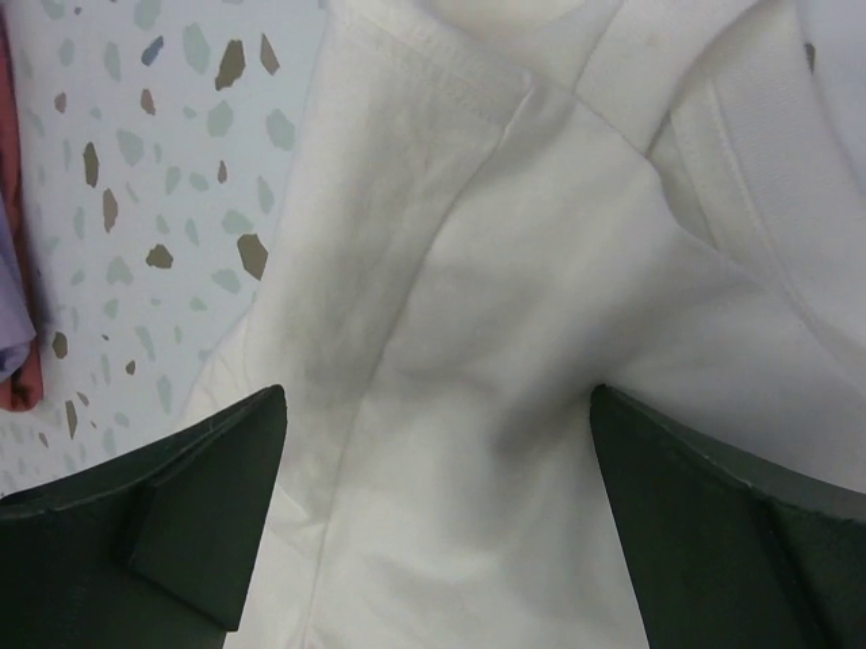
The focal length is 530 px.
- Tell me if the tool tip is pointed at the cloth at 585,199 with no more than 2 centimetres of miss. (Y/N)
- N
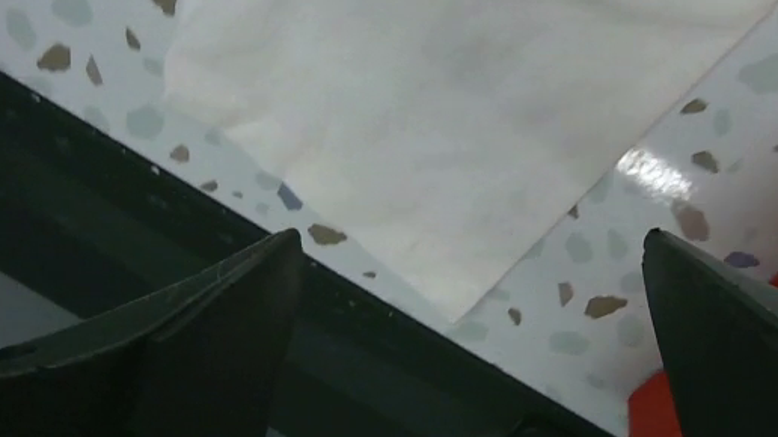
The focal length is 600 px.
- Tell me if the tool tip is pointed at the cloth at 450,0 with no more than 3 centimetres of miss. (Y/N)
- Y
